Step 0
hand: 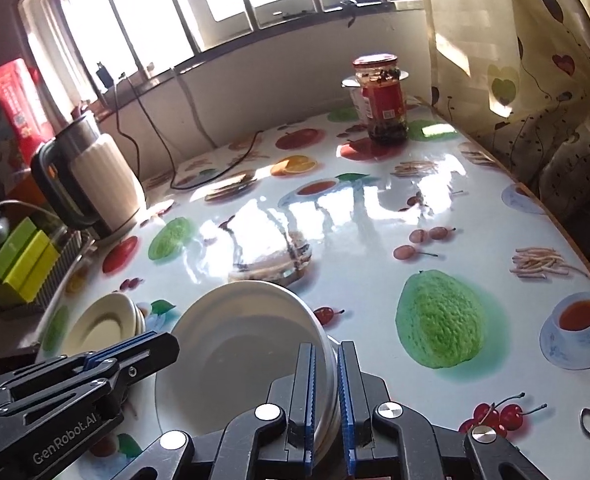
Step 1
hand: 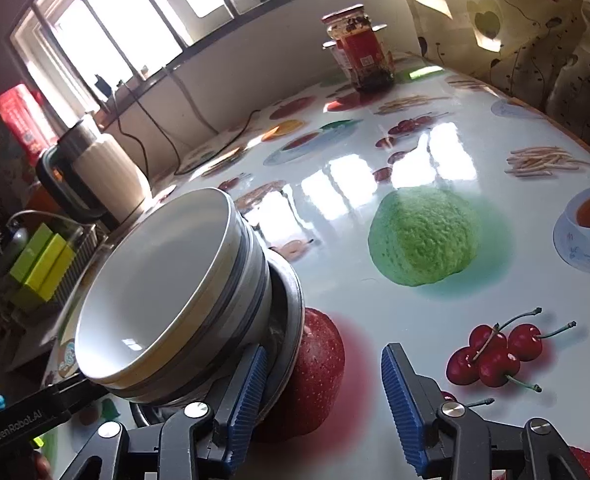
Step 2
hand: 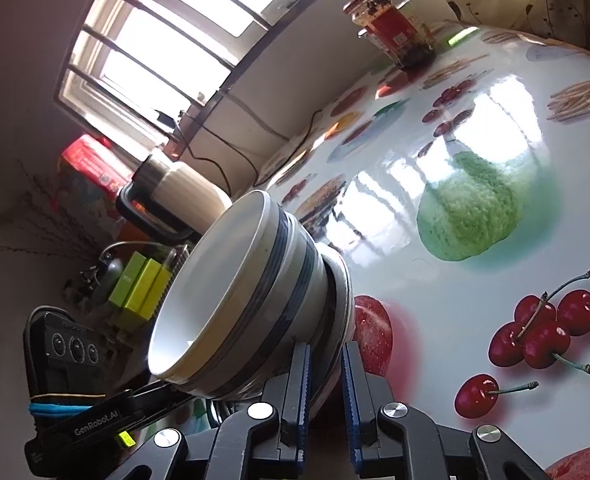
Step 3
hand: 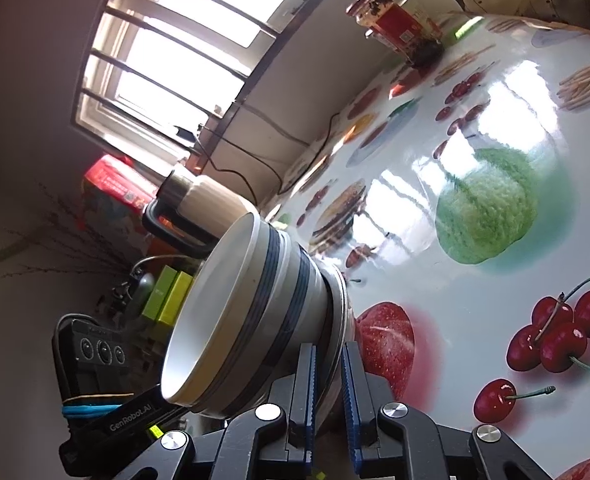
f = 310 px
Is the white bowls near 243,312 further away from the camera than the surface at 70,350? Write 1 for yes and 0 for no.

0

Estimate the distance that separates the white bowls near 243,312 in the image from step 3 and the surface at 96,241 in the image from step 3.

Approximately 1.205 metres

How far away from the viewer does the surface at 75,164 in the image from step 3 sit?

Approximately 0.884 metres

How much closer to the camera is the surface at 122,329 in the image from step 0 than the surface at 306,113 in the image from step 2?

0.410 metres

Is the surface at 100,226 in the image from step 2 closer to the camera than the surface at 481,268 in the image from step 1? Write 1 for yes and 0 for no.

0

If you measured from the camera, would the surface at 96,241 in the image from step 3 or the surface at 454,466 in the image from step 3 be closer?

The surface at 454,466 in the image from step 3

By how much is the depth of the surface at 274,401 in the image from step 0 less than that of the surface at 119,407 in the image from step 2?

0.052 metres

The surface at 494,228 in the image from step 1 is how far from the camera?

Approximately 0.152 metres

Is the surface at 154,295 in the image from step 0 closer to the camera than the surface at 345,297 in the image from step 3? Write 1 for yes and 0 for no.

0

